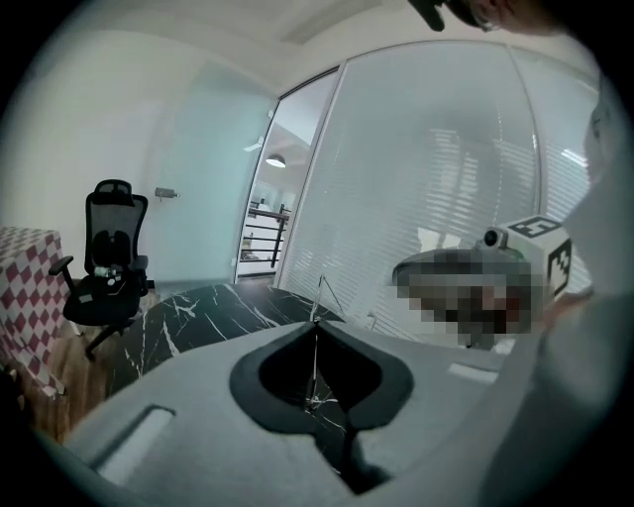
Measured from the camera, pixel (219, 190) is 4.3 ft away.
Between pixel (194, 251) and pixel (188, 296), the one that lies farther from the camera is pixel (194, 251).
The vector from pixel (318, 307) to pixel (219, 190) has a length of 4.8 ft.
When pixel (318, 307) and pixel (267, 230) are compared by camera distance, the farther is pixel (267, 230).
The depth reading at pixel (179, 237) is 3.8 ft.
